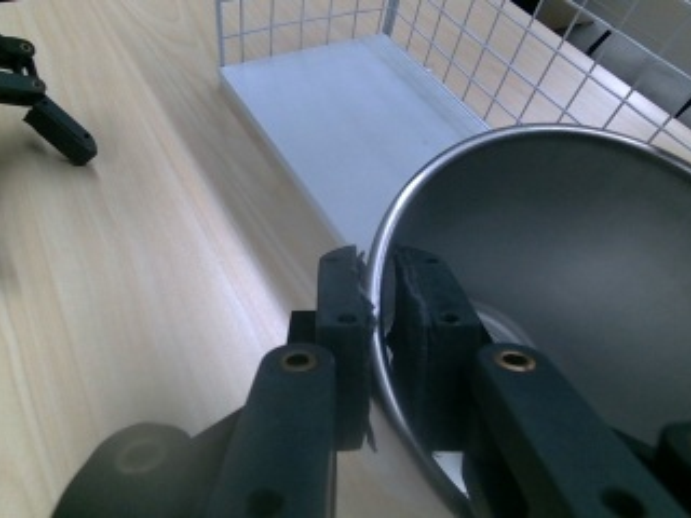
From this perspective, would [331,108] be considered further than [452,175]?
Yes

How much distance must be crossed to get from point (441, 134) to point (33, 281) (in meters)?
0.267

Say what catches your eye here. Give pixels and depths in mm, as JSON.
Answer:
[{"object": "steel bowl", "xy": [612, 314], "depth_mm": 163}]

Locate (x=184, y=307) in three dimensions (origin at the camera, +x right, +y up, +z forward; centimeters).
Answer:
(-8.4, -2.5, 24.3)

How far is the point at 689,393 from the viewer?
13.3 centimetres

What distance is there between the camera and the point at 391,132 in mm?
325

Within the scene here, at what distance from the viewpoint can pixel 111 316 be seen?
23.4 centimetres

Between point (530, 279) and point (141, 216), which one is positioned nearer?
point (530, 279)

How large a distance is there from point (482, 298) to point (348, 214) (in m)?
0.117

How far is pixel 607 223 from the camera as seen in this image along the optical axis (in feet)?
0.509

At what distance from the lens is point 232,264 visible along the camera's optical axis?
26.2cm

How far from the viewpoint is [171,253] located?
0.261m

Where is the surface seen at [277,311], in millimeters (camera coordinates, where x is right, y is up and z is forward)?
(-36, -28, 249)

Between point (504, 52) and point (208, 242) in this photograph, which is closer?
point (208, 242)

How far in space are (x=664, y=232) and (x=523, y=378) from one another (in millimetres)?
108

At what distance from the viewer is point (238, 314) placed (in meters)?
0.245

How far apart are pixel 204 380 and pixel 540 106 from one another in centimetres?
33.4

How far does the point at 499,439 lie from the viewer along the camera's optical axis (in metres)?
0.062
